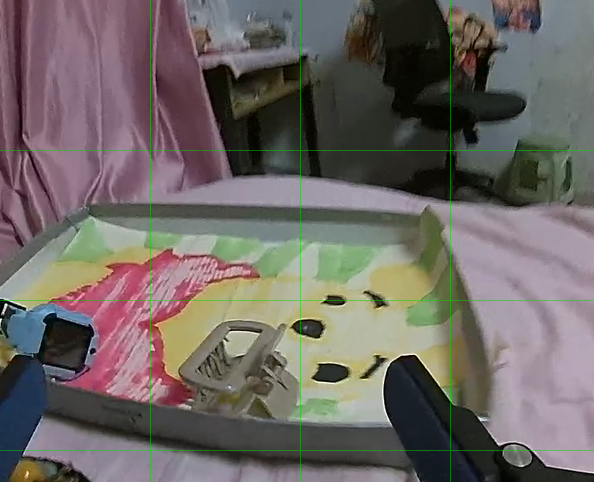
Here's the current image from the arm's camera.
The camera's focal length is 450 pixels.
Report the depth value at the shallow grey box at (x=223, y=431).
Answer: 7.6 inches from the camera.
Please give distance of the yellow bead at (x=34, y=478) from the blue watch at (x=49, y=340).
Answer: Looks like 3.5 inches.
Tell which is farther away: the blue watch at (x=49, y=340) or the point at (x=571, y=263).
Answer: I'd go with the point at (x=571, y=263).
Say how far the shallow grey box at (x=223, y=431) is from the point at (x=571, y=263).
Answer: approx 13.9 inches
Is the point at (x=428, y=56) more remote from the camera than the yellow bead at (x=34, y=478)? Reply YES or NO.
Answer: YES
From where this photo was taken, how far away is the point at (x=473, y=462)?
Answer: Roughly 2.7 inches from the viewpoint.
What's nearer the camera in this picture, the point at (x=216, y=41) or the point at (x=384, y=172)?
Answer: The closer one is the point at (x=216, y=41).
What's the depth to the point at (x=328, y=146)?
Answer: That's 84.6 inches.
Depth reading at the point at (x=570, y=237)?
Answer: Depth: 16.6 inches.
